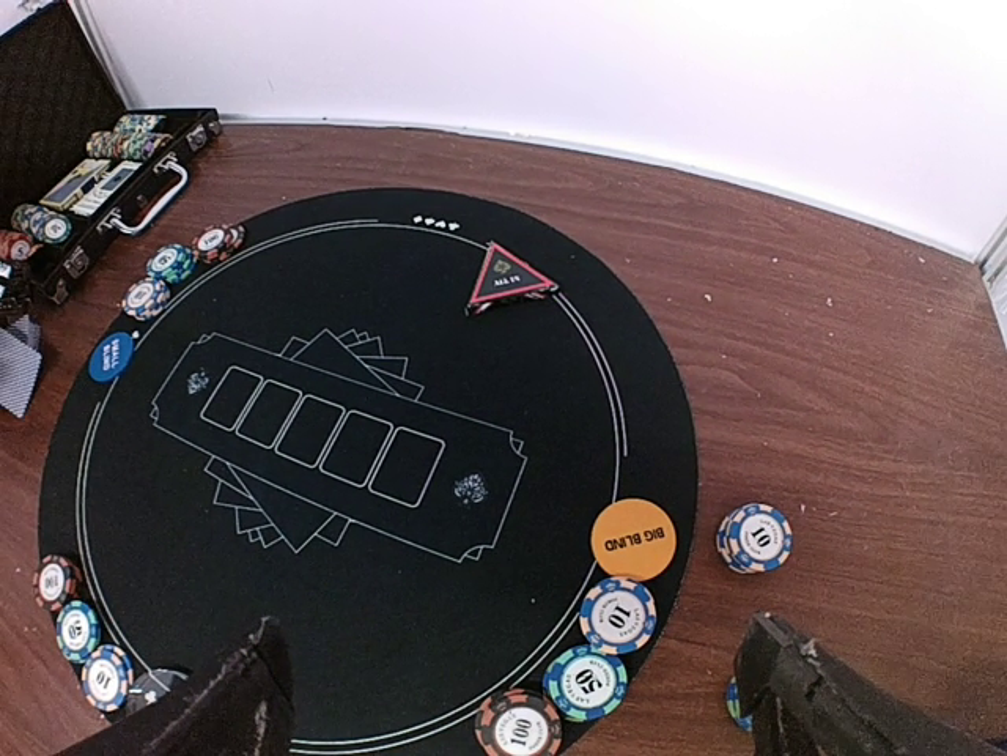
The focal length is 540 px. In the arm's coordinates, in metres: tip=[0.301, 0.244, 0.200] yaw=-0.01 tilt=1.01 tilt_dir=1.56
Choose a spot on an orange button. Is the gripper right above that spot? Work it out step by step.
Orange button: at (634, 539)
Spot straight below the gripper: (526, 682)
Error right in the picture ≈ 0.062 m
Error up in the picture ≈ 0.076 m
Picture right, in the arm's axes = (cos(yaw), sin(yaw)) = (cos(-0.01), sin(-0.01)) = (1.000, -0.010)
Picture up, in the arm's axes = (-sin(yaw), cos(yaw)) = (0.010, 1.000)
Move = error right * picture right + error up * picture up = 0.062 * (1.000, -0.010) + 0.076 * (0.010, 1.000) = (0.063, 0.075) m
Goal = tip + move = (0.301, 0.244) + (0.063, 0.075) = (0.364, 0.319) m
Distance to move = sqrt(0.063^2 + 0.075^2) = 0.098 m
Lined up (within 0.02 m)? 0.098 >= 0.02, so no
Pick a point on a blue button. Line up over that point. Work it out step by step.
Blue button: at (114, 355)
Spot straight below the gripper: (526, 682)
Error right in the picture ≈ -0.335 m
Error up in the picture ≈ 0.213 m
Picture right, in the arm's axes = (cos(yaw), sin(yaw)) = (cos(-0.01), sin(-0.01)) = (1.000, -0.010)
Picture up, in the arm's axes = (-sin(yaw), cos(yaw)) = (0.010, 1.000)
Move = error right * picture right + error up * picture up = -0.335 * (1.000, -0.010) + 0.213 * (0.010, 1.000) = (-0.333, 0.216) m
Goal = tip + move = (0.301, 0.244) + (-0.333, 0.216) = (-0.032, 0.460) m
Distance to move = sqrt((-0.333)^2 + 0.216^2) = 0.397 m
Lined up before moving (within 0.02 m)? 0.397 >= 0.02, so no
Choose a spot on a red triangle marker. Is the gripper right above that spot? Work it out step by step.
Red triangle marker: at (509, 279)
Spot straight below the gripper: (526, 682)
Error right in the picture ≈ -0.006 m
Error up in the picture ≈ 0.263 m
Picture right, in the arm's axes = (cos(yaw), sin(yaw)) = (cos(-0.01), sin(-0.01)) = (1.000, -0.010)
Picture up, in the arm's axes = (-sin(yaw), cos(yaw)) = (0.010, 1.000)
Move = error right * picture right + error up * picture up = -0.006 * (1.000, -0.010) + 0.263 * (0.010, 1.000) = (-0.003, 0.263) m
Goal = tip + move = (0.301, 0.244) + (-0.003, 0.263) = (0.298, 0.507) m
Distance to move = sqrt((-0.003)^2 + 0.263^2) = 0.263 m
Lined up (within 0.02 m)? 0.263 >= 0.02, so no
